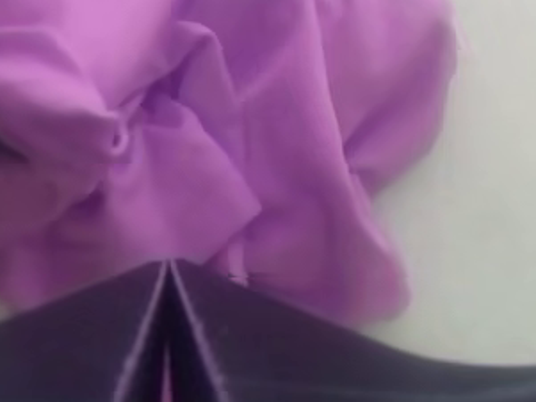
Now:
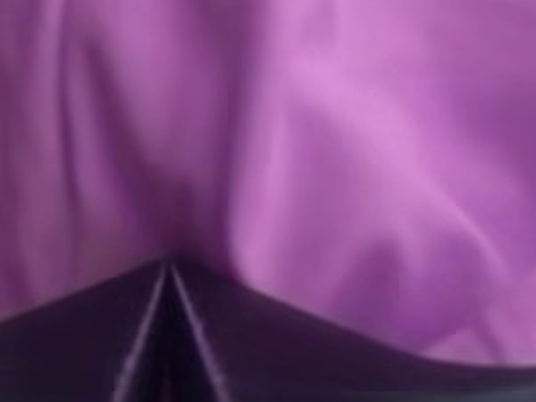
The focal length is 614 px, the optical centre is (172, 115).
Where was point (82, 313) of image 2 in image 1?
on the gripper
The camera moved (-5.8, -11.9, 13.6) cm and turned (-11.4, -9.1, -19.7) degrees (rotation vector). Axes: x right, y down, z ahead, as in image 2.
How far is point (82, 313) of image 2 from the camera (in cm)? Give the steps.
Match in image 1: it moves with the camera, so can't triangulate
Depth by eye: about 7.0 cm
